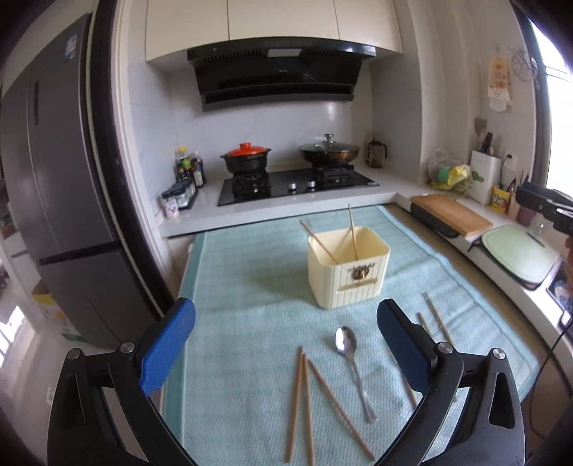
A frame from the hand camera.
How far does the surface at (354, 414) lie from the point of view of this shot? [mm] 263mm
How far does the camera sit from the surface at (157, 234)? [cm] 77.5cm
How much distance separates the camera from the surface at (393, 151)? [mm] 1162mm
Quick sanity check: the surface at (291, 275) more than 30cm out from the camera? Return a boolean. true
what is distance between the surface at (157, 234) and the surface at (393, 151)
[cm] 132.9cm
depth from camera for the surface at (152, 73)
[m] 0.687m
